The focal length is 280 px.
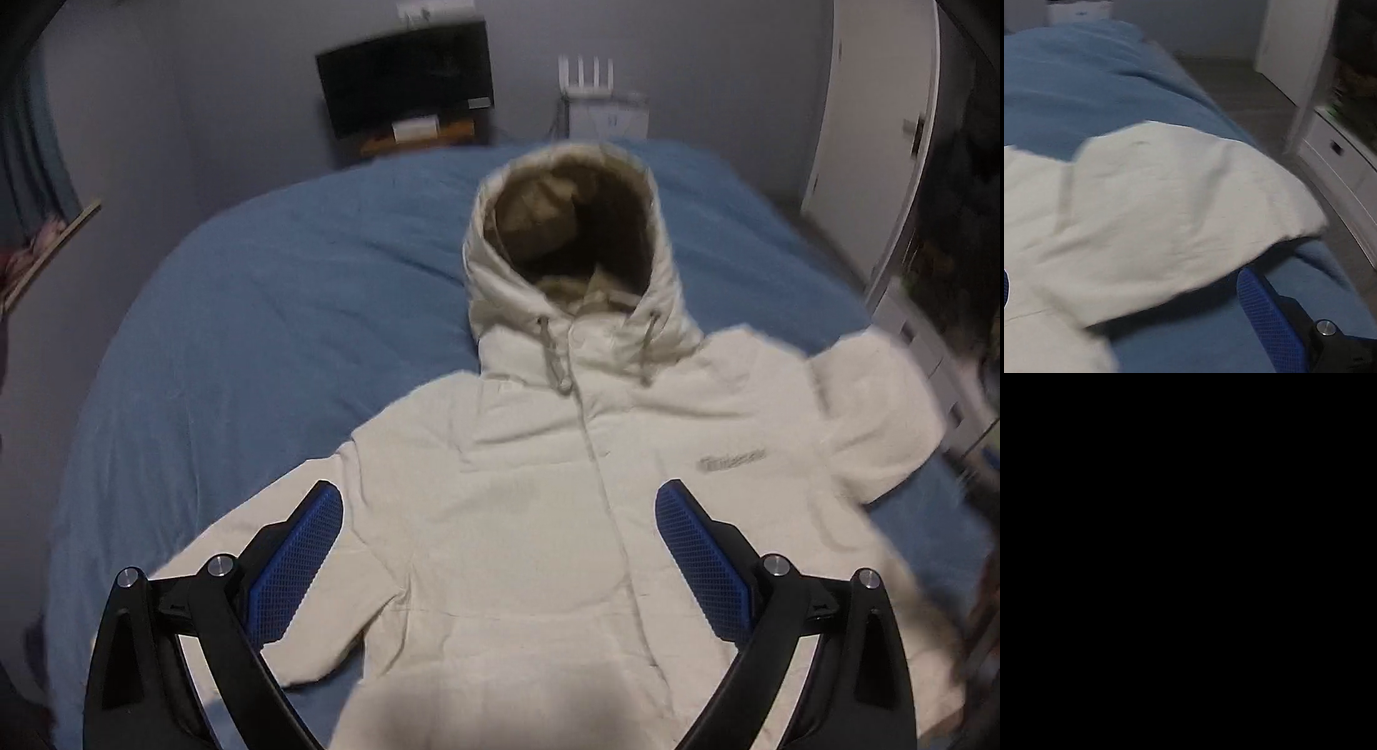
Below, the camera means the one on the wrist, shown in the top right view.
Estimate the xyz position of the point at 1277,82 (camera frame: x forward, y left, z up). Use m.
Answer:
(2.074, -0.723, 0.805)

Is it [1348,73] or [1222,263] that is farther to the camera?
[1348,73]

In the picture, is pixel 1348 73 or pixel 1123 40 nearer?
pixel 1123 40

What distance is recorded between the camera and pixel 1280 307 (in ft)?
0.270

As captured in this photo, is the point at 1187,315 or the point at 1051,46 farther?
the point at 1051,46

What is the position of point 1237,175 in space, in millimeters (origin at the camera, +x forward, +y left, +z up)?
(324, -55, 13)

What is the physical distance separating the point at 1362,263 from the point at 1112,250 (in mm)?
1222

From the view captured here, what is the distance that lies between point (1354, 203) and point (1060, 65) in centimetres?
126.6

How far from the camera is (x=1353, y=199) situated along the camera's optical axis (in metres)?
1.168

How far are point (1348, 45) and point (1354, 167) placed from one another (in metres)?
0.528

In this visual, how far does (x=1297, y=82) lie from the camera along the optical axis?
6.082 ft

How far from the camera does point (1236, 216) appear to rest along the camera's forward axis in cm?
27.8

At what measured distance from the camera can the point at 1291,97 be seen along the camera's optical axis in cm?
196.2

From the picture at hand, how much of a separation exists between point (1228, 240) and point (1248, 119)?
1487 mm

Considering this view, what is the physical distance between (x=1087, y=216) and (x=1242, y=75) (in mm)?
2132

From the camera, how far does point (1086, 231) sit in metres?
0.243

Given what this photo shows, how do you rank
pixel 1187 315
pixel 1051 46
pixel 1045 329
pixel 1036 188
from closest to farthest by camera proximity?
pixel 1045 329 < pixel 1187 315 < pixel 1036 188 < pixel 1051 46

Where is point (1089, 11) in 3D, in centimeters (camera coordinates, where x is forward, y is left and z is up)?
(135.4, 52.7, 102.5)

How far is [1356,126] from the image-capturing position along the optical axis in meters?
1.120

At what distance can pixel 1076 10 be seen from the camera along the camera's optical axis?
1.315 m

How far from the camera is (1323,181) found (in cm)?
132.9

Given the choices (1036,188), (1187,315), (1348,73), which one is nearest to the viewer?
(1187,315)

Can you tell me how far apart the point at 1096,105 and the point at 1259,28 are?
213.1cm
